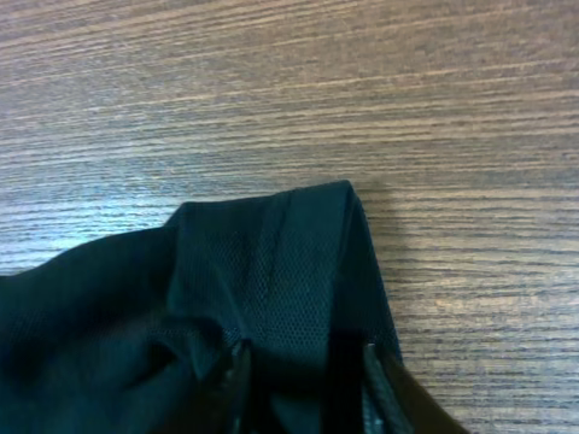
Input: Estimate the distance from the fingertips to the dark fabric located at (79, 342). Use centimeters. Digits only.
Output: 7.5
